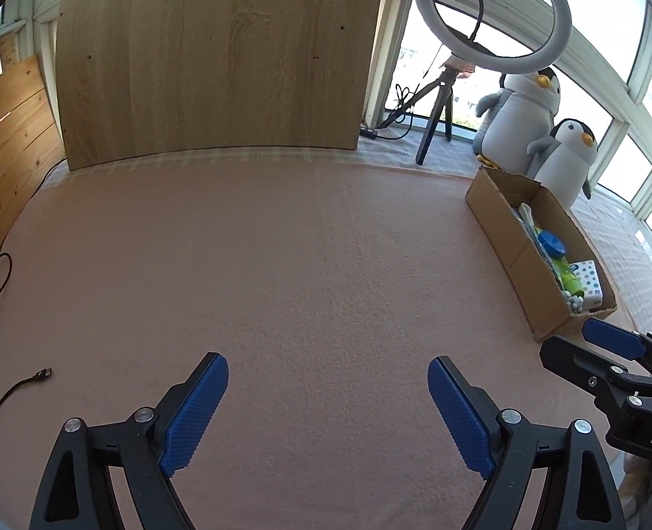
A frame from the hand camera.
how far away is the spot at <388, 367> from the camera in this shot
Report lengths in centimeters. 22.4 cm
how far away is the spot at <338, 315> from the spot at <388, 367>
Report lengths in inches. 2.5 in
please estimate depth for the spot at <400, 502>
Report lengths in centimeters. 15.1 cm
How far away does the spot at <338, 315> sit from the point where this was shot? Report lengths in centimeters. 25.0 cm
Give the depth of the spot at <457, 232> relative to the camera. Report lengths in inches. 13.7 in
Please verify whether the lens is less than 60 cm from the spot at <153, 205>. yes
